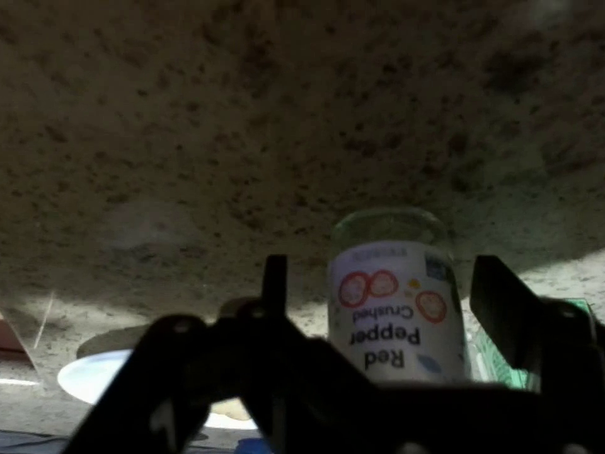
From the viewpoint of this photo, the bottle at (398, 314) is 14.1 cm away.
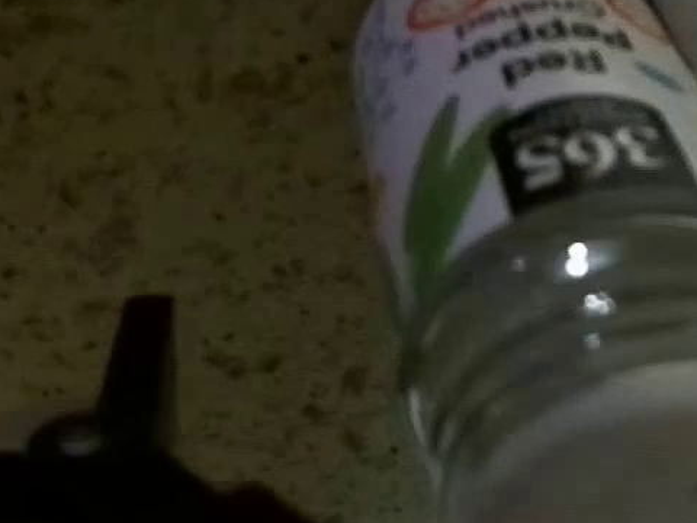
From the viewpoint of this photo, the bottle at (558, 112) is 12.8 cm away.
